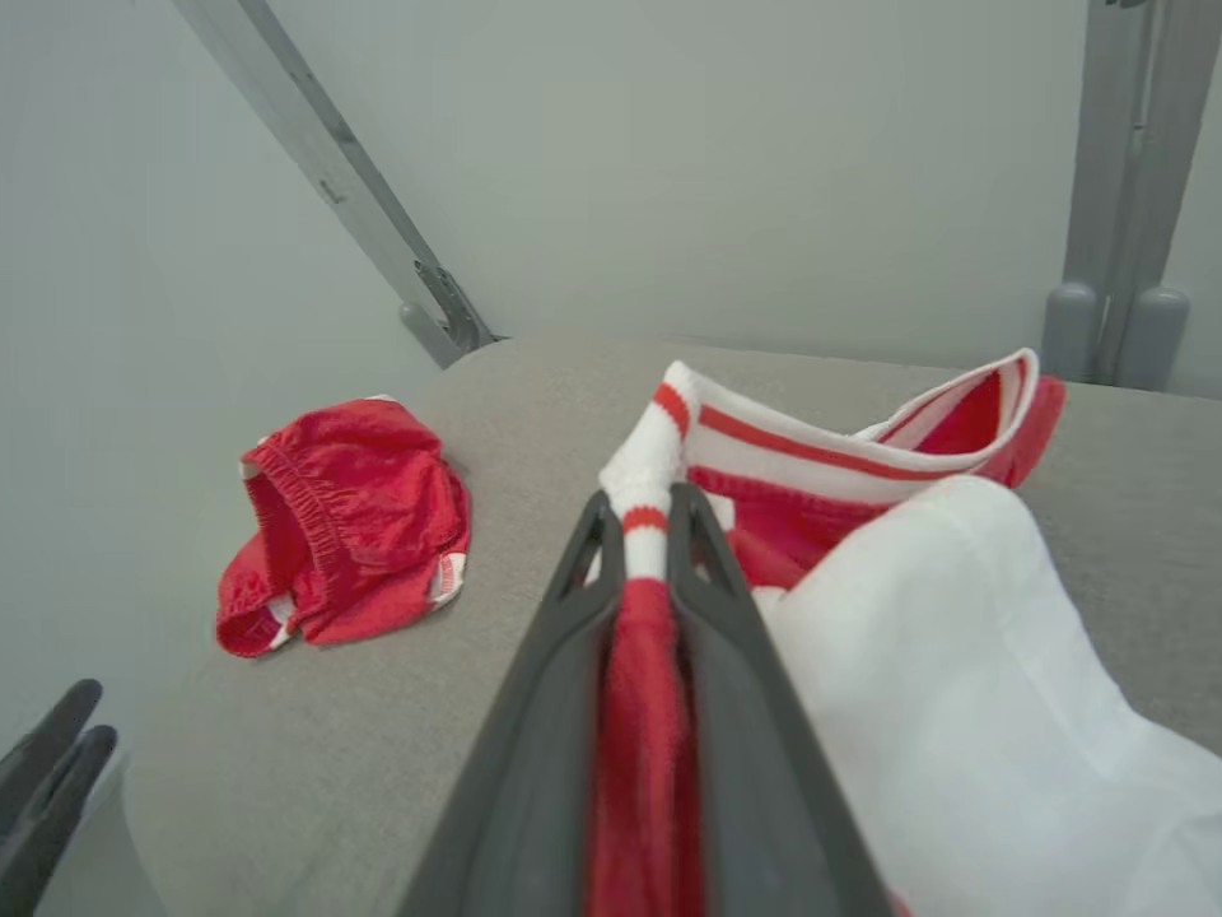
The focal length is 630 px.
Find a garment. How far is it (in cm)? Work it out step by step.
Position in the image: (349, 564)
Edges: (317, 410), (354, 640)
Size in pixels = sqrt((354 - 317)^2 + (640 - 410)^2) = 233 px
True size ≈ 15.6 cm
Distance = focal length * true size / size in pixels = 630 * 15.6 / 233 = 42.2 cm
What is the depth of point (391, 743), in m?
0.343
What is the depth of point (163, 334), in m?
0.824
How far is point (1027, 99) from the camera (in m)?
0.466
